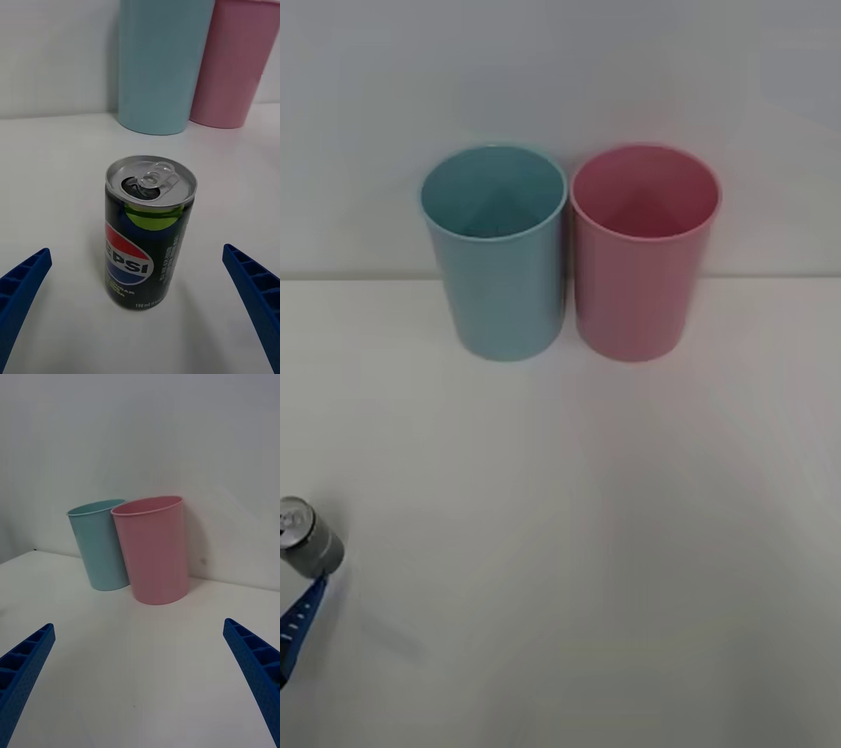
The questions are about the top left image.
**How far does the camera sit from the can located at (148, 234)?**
4.8 inches

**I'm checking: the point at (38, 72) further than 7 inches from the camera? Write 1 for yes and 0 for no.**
1

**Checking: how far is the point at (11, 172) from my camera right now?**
11.9 inches

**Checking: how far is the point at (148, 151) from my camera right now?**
15.1 inches

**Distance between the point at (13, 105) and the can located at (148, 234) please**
18.0 inches

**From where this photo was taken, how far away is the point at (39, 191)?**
10.8 inches

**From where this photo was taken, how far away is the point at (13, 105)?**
17.7 inches

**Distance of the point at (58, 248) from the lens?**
8.1 inches

